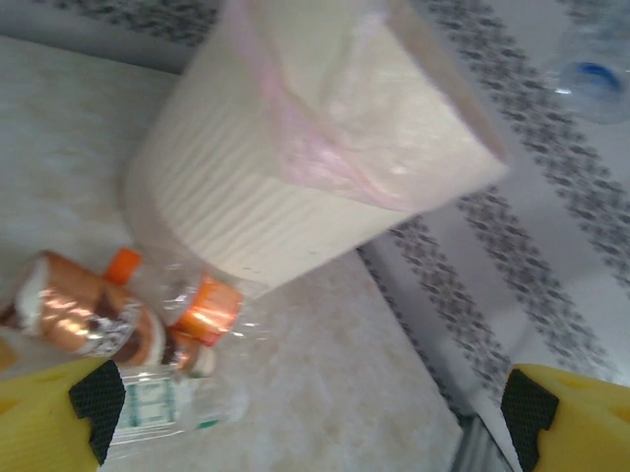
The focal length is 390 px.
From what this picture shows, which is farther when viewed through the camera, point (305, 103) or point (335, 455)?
point (335, 455)

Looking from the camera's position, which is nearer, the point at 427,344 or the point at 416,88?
the point at 416,88

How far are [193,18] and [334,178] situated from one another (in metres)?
0.414

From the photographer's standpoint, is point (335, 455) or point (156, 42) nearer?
point (335, 455)

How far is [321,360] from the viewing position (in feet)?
1.599

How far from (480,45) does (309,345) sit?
0.523 m

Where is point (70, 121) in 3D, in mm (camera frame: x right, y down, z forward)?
(-247, -122, 398)

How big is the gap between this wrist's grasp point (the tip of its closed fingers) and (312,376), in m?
0.390

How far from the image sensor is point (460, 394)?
0.719 meters

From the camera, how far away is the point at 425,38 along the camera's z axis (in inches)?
16.43

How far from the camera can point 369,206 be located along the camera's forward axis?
285 mm

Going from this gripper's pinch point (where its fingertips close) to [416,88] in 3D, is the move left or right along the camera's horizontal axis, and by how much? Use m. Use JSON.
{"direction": "right", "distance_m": 0.059}

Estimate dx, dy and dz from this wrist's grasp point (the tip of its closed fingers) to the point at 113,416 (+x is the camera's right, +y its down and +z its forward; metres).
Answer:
(-0.047, 0.008, -0.002)

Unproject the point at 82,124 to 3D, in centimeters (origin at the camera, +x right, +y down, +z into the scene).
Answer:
(-24.1, -12.2, 40.8)

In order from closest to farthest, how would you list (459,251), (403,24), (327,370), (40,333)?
(40,333) → (403,24) → (327,370) → (459,251)

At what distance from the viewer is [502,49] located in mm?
583

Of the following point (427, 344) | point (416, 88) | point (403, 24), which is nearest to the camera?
point (416, 88)

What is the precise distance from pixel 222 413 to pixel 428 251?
480 mm

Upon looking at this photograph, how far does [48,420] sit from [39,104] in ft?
1.373

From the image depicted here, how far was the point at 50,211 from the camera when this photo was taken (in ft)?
1.106

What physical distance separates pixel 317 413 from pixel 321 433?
2.1 cm

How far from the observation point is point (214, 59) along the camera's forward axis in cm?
27.0

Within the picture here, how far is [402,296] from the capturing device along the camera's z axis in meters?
0.746

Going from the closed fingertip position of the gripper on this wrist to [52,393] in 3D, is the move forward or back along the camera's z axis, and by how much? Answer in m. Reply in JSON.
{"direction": "back", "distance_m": 0.023}

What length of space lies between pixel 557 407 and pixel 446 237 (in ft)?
2.089

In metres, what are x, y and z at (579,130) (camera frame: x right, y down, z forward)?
(0.390, -0.157, 0.551)

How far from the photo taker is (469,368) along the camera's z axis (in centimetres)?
70.1
